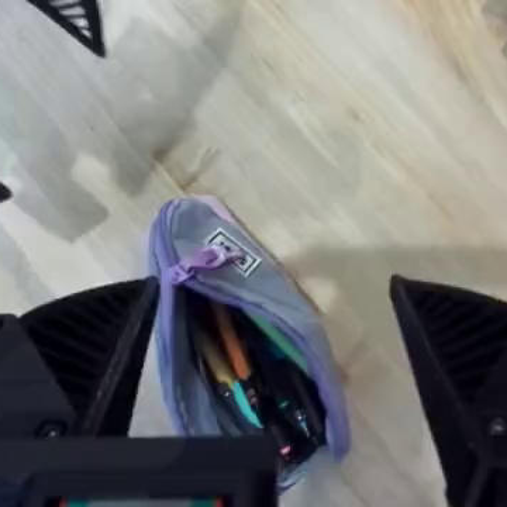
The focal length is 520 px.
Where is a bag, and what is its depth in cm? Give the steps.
Position in the image: (226, 290)
Opposite edges: (159, 368), (316, 313)
Size in the image = √((316 − 159)² + (368 − 313)²) = 166 px
Real size ≈ 10.7 cm
Distance = focal length × real size / size in the image = 520 × 10.7 / 166 = 33.5 cm
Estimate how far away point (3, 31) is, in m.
0.44
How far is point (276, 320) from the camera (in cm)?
32.2
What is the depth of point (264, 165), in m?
0.41
